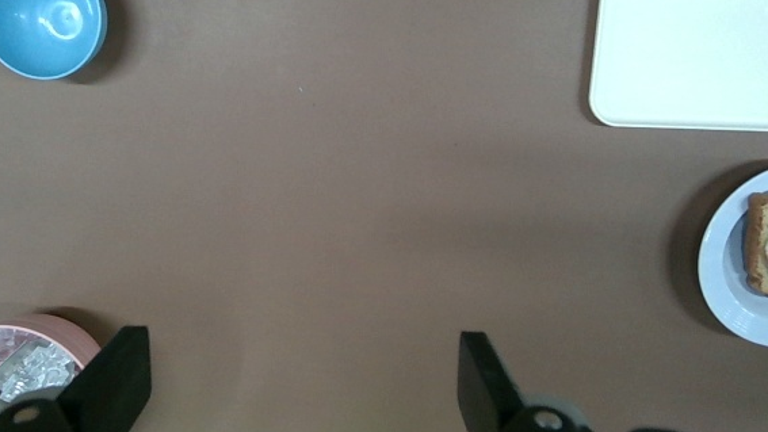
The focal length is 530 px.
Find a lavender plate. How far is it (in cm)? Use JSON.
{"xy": [726, 264], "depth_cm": 59.5}
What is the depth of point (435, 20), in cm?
58.3
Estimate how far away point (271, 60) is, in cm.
59.5
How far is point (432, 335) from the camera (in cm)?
64.4
